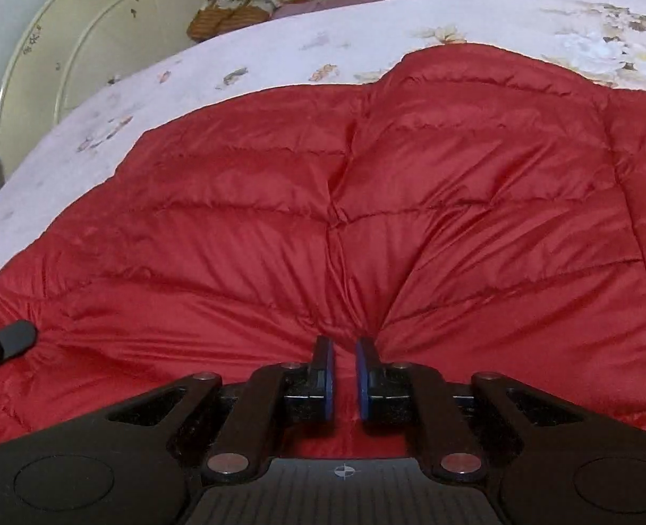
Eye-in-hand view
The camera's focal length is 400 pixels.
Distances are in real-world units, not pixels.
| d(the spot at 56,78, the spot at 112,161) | 958 mm |
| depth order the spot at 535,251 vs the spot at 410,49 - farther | the spot at 410,49 |
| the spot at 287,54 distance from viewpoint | 435 mm |
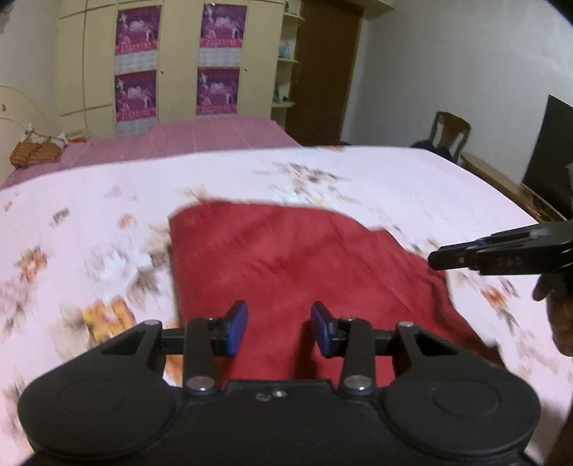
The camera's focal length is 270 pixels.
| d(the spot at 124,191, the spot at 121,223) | 103 mm |
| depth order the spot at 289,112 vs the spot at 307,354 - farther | the spot at 289,112 |
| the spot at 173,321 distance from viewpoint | 236 mm |
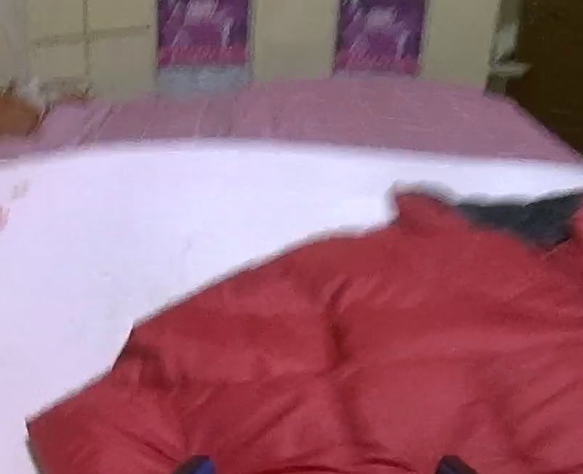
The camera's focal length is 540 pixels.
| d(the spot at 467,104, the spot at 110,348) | 1705 mm |
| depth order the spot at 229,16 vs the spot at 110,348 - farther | the spot at 229,16 |
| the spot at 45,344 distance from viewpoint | 227 mm |
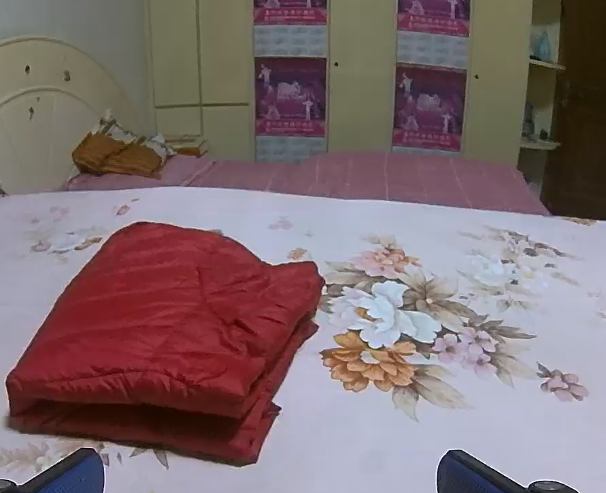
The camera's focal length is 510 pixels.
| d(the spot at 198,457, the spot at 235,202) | 574 mm |
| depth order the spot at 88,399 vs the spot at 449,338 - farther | the spot at 449,338 |
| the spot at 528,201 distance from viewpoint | 1771 mm |
